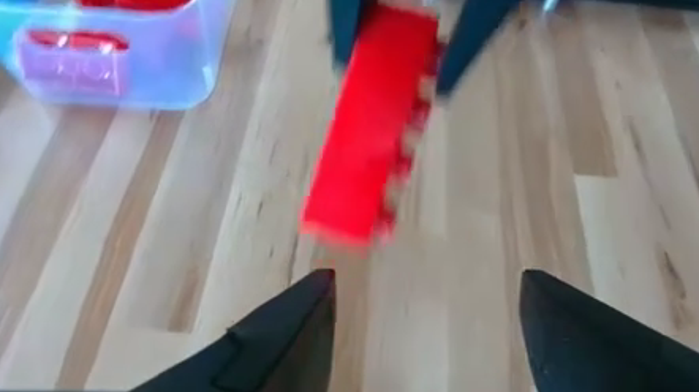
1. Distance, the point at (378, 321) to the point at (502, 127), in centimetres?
17.1 centimetres.
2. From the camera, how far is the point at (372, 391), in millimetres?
256 millimetres.
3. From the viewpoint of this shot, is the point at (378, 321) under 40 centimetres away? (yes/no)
Yes.
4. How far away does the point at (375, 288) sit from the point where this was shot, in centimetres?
28.7 centimetres.
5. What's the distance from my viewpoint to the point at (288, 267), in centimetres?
29.4 centimetres.
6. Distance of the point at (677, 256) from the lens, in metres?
0.302 metres.
